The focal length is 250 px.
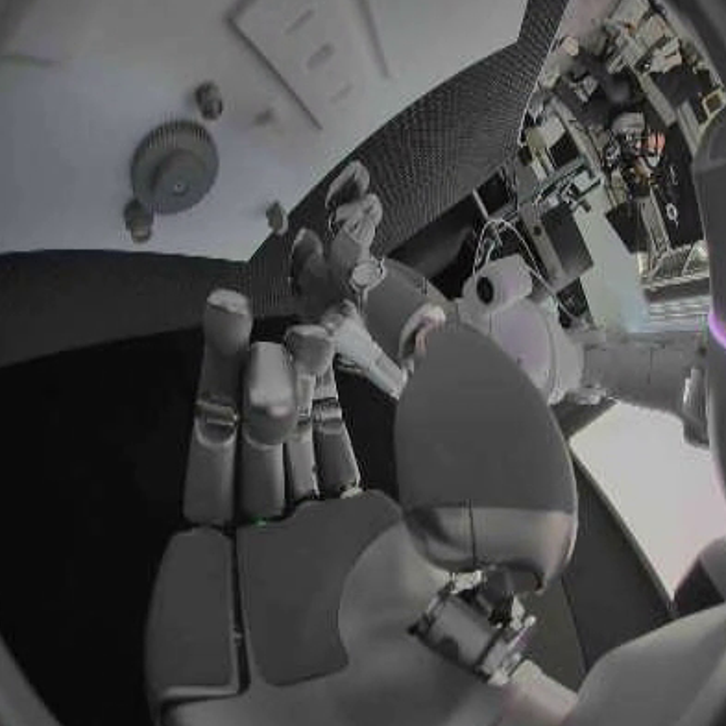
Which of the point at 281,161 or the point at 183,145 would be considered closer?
the point at 183,145

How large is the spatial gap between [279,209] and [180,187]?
0.120 metres

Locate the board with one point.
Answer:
[74,74]

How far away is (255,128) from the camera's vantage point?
0.454 ft

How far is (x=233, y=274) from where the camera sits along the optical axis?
0.301 metres

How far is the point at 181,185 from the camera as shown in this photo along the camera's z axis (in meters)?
0.119

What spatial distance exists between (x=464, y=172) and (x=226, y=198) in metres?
0.444

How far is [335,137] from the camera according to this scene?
0.630 ft

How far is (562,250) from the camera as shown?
0.910m

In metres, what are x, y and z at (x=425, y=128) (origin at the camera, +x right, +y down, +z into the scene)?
(0.076, -0.226, 0.244)

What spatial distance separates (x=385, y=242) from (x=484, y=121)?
0.325m

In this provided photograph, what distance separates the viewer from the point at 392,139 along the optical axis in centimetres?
23.8

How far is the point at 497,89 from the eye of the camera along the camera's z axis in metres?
0.216

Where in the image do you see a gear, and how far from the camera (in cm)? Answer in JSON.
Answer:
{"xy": [172, 163], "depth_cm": 10.3}

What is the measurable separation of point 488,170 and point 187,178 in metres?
0.589

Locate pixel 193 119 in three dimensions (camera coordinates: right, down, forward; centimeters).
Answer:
(-10.4, -11.8, 10.2)

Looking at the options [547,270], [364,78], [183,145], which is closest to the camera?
[183,145]

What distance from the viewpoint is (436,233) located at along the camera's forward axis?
1.177 m
